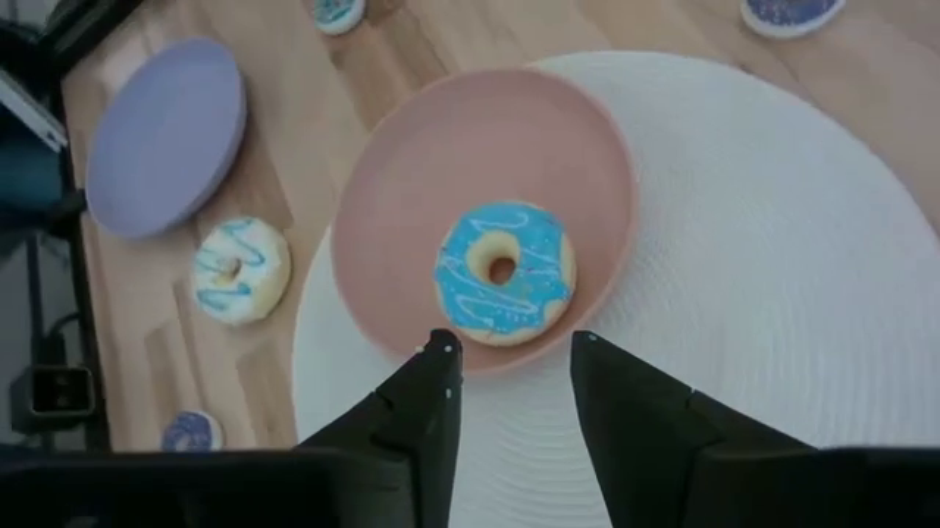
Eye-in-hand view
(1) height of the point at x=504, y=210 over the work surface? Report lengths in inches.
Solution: It's 1.4 inches up.
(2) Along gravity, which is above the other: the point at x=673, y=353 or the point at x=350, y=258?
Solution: The point at x=350, y=258 is higher.
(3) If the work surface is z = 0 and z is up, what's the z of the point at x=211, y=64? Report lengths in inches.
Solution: It's 0.7 inches up.
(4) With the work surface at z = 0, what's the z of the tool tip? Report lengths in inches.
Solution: The drop is 6.6 inches.
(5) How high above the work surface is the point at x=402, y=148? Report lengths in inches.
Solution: Its height is 0.6 inches.
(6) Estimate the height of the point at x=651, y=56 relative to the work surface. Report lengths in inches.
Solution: Its height is 0.0 inches.
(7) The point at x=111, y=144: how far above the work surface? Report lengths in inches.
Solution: Its height is 0.7 inches.
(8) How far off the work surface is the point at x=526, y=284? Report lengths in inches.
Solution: Its height is 1.4 inches.
